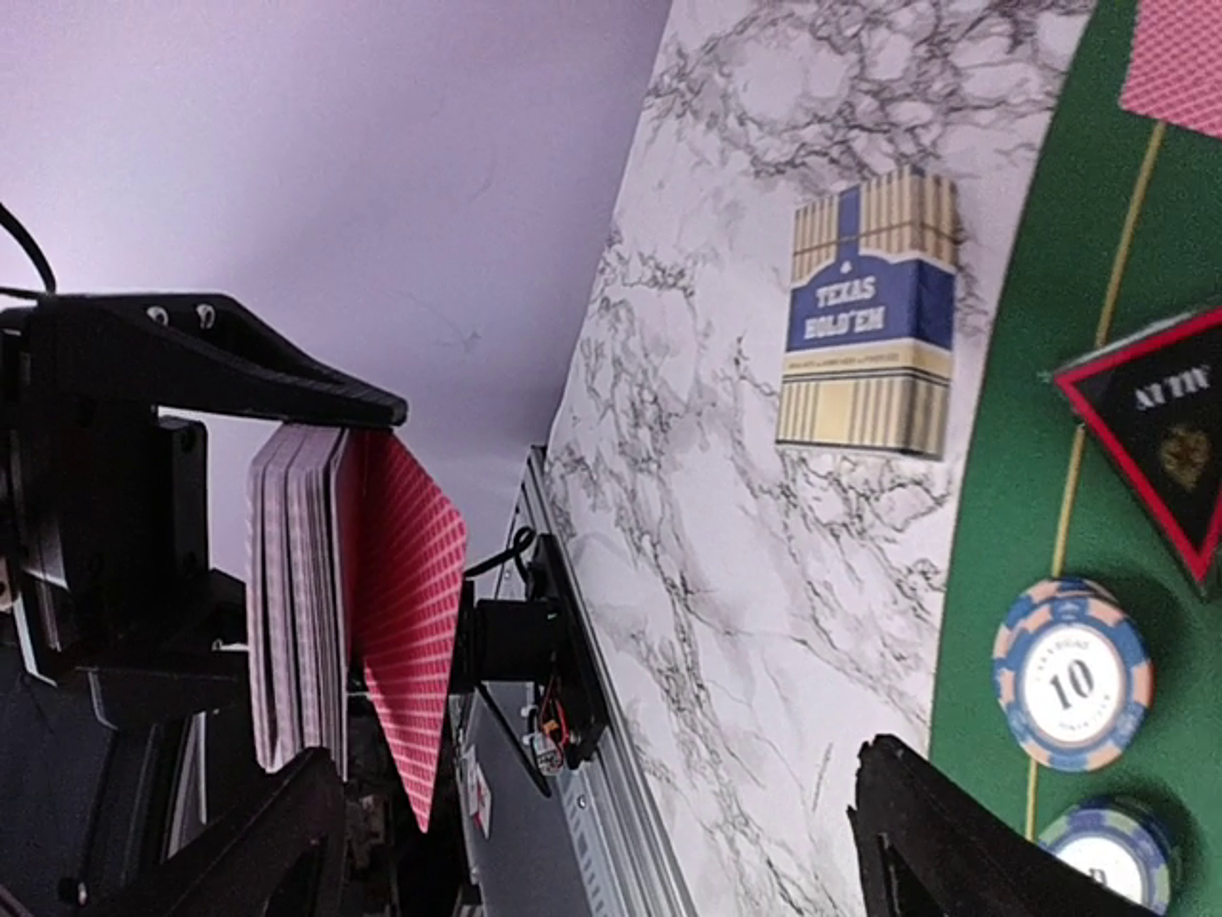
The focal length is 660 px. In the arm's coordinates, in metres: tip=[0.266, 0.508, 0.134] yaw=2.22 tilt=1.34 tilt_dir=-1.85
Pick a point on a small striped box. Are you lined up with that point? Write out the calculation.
Small striped box: at (871, 295)
Spot straight below the gripper: (1001, 731)
Gap right in the image ≈ -0.009 m
Gap up in the image ≈ 0.130 m
Image right, in the arm's axes = (cos(yaw), sin(yaw)) = (cos(2.22), sin(2.22)) = (-0.605, 0.797)
Image up, in the arm's axes = (-sin(yaw), cos(yaw)) = (-0.797, -0.605)
Move = gap right × image right + gap up × image up = -0.009 × (-0.605, 0.797) + 0.130 × (-0.797, -0.605) = (-0.098, -0.086) m
New position = tip + move = (0.266, 0.508) + (-0.098, -0.086) = (0.168, 0.422) m
Distance to move = √((-0.098)² + (-0.086)²) = 0.130 m
Lined up (within 0.02 m)? 0.130 ≥ 0.02, so no
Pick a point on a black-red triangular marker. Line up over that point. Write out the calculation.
Black-red triangular marker: at (1142, 392)
Spot straight below the gripper: (1001, 731)
Gap right in the image ≈ 0.056 m
Gap up in the image ≈ 0.063 m
Image right, in the arm's axes = (cos(yaw), sin(yaw)) = (cos(2.22), sin(2.22)) = (-0.605, 0.797)
Image up, in the arm's axes = (-sin(yaw), cos(yaw)) = (-0.797, -0.605)
Move = gap right × image right + gap up × image up = 0.056 × (-0.605, 0.797) + 0.063 × (-0.797, -0.605) = (-0.084, 0.007) m
New position = tip + move = (0.266, 0.508) + (-0.084, 0.007) = (0.182, 0.515) m
Distance to move = √((-0.084)² + 0.007²) = 0.084 m
Lined up before the move (within 0.02 m)? 0.084 ≥ 0.02, so no
